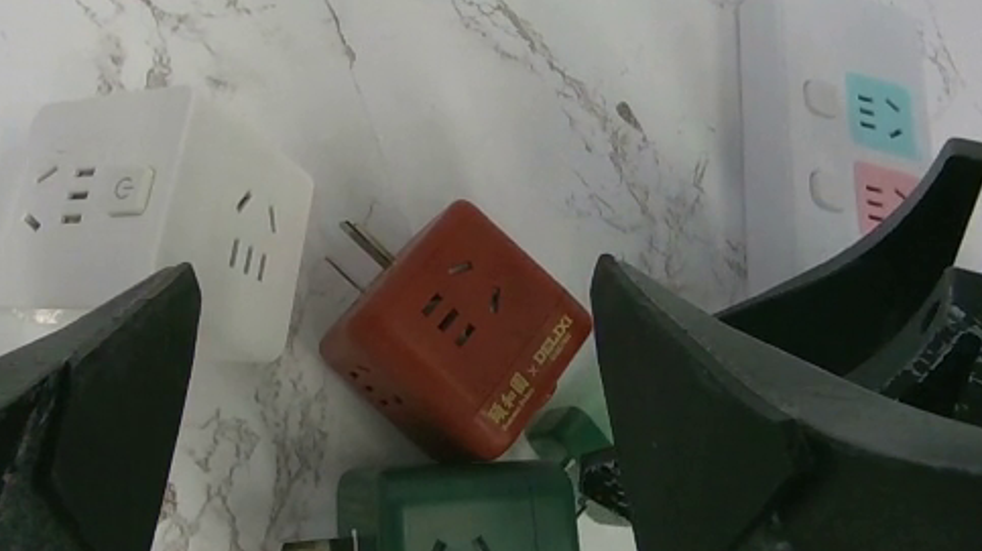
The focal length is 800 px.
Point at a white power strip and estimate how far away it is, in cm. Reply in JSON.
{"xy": [830, 62], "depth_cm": 34.0}
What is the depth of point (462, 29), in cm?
32.8
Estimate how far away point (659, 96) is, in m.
0.346
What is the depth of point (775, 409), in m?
0.081
